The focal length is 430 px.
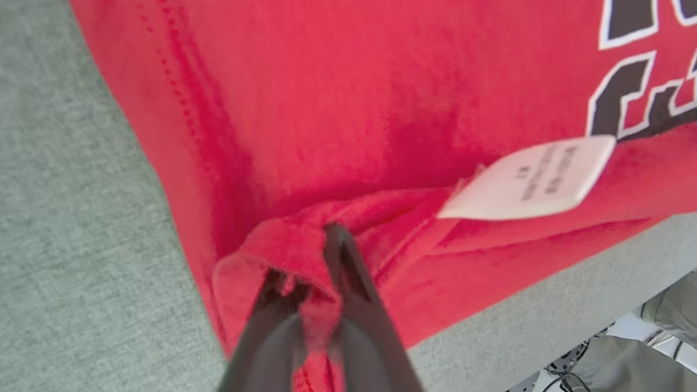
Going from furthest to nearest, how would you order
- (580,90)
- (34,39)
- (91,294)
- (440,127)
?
(580,90) > (440,127) > (91,294) > (34,39)

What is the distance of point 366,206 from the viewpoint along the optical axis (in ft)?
0.37

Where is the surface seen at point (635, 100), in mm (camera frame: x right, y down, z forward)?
(99, -34, 158)

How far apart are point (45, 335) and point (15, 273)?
0.058 ft

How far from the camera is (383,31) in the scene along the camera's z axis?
0.330 feet

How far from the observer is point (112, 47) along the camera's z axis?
7.7 cm

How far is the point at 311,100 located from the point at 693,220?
0.732 feet

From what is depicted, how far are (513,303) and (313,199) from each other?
0.11 meters

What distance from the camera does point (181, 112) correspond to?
8.6 cm

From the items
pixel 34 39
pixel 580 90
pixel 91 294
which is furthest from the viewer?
pixel 580 90

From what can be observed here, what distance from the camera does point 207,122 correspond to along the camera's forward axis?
89 millimetres

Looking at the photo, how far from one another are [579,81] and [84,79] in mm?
139

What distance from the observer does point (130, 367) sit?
0.354 ft

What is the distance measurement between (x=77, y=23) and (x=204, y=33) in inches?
0.95

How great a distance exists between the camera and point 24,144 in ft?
0.26

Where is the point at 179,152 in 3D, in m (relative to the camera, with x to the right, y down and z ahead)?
(-0.036, -0.009, 0.089)

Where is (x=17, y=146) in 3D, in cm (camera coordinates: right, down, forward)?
(-6.6, -1.0, 7.9)

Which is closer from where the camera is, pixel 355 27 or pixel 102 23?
pixel 102 23

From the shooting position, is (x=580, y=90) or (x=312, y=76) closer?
(x=312, y=76)

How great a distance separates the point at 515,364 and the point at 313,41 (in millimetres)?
173

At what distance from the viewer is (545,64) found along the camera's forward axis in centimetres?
13.0

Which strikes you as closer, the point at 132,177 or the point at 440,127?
the point at 132,177

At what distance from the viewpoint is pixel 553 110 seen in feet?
0.46
